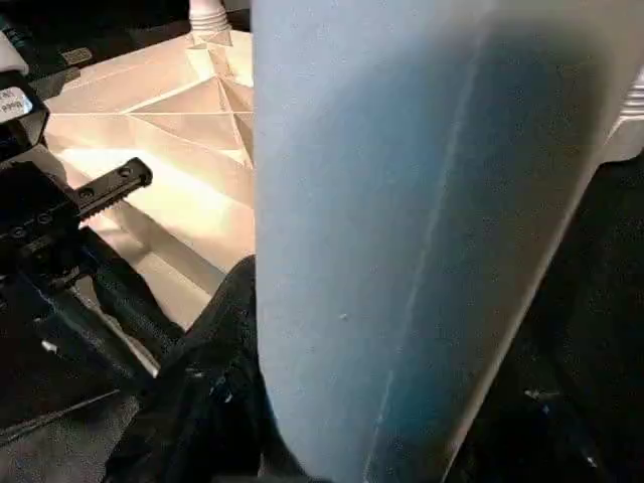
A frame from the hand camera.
Find the distance between the tube at (404, 231) and the camera. Round it.
2 inches.

